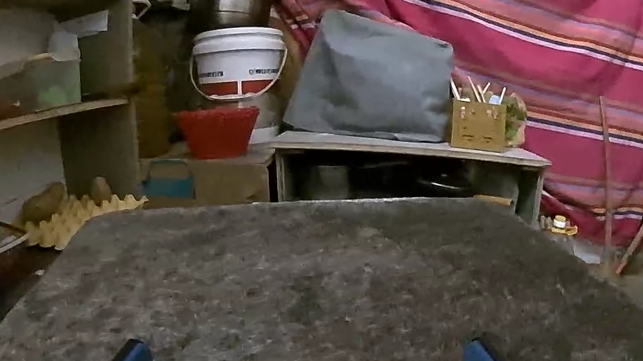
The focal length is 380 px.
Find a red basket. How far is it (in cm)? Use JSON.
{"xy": [218, 133], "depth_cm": 92.5}
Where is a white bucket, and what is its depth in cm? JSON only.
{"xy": [238, 61], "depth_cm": 104.2}
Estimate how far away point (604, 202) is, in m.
1.236
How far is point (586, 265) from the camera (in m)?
0.408
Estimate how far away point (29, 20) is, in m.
0.643
